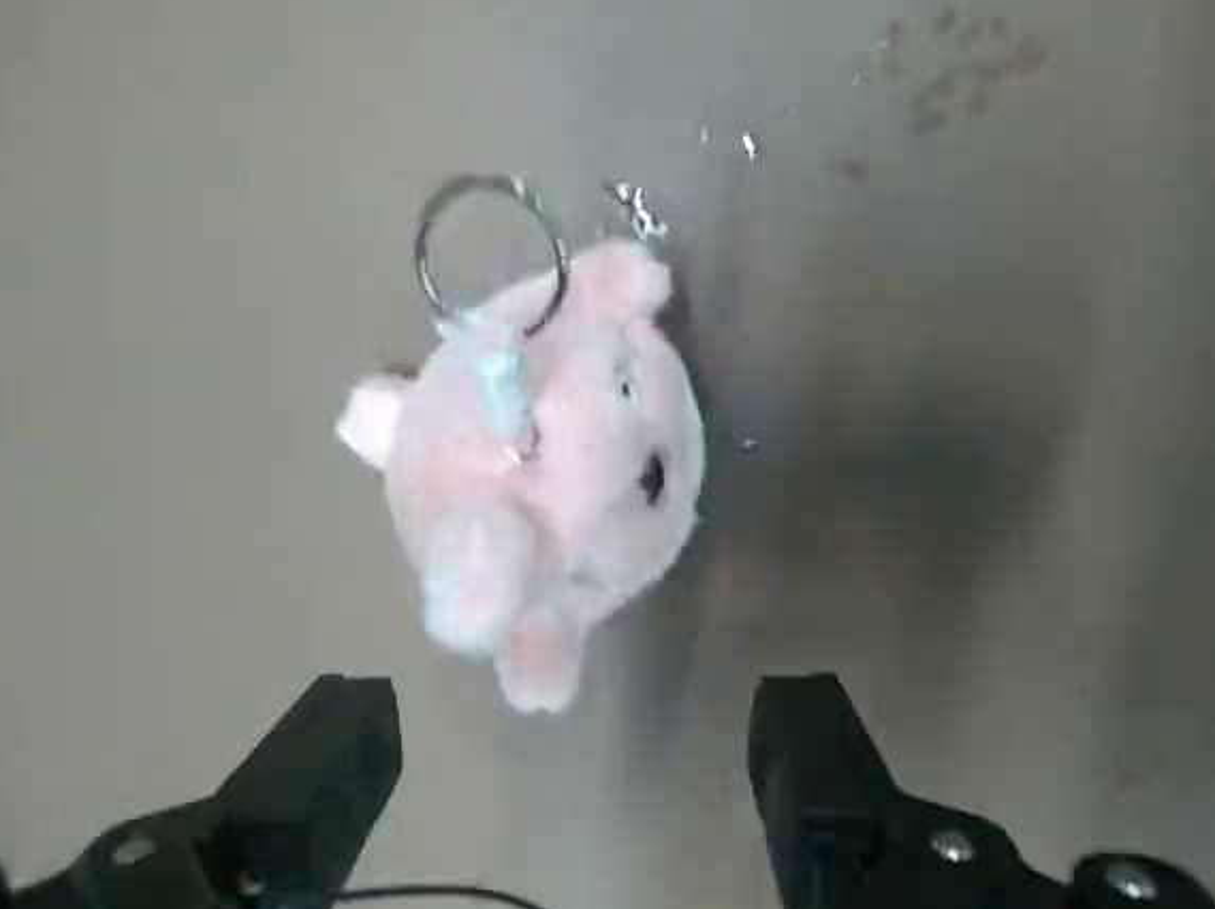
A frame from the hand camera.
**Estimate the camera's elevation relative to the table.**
22.9 cm.

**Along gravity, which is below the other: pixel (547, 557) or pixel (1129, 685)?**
Pixel (1129, 685).

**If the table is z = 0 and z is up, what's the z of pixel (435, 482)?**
7.3 cm.

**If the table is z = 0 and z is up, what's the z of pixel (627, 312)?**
4.7 cm.

